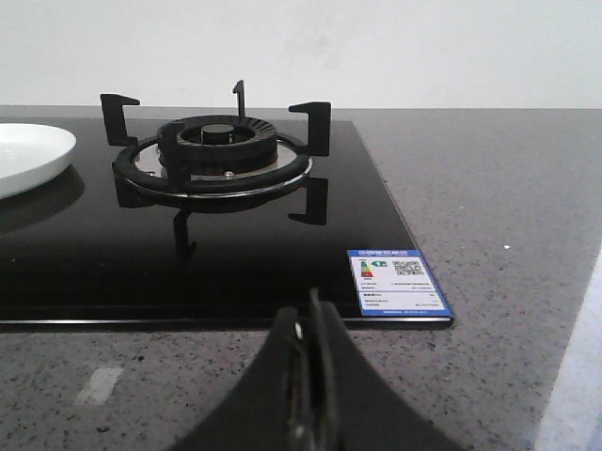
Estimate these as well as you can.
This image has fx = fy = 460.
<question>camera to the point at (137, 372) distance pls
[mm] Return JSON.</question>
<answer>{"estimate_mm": 208}</answer>
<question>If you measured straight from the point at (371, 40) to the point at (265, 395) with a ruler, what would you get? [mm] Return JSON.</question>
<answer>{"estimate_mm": 657}</answer>
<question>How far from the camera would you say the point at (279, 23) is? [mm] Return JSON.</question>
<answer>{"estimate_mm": 646}</answer>
